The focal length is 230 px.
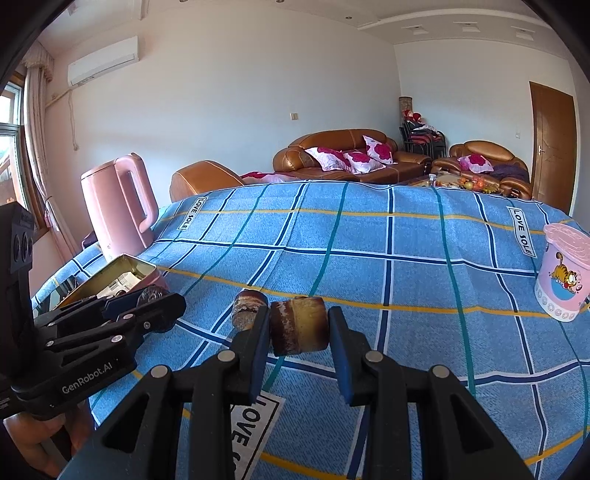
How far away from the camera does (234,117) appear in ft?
6.847

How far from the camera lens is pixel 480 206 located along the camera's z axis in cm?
26.2

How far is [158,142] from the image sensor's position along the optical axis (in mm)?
1755

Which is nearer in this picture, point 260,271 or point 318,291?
point 318,291

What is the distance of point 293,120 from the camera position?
2471 millimetres

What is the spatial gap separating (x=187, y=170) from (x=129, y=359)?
140.4 centimetres

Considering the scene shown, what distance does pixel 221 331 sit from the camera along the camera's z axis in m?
0.206

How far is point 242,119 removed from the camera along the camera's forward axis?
2.142m

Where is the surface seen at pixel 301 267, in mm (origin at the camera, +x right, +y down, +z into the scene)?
(5, 16, 280)

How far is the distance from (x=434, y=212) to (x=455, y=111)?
4.090 metres

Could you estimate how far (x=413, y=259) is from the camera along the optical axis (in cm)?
25.4

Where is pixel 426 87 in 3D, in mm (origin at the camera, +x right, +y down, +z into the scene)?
(2326, -3009, 2747)

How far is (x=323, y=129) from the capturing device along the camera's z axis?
107.34 inches

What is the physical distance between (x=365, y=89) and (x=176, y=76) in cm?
279.5

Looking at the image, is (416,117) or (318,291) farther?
(416,117)

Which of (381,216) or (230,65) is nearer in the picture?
(381,216)

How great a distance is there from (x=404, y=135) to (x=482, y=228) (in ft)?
12.810
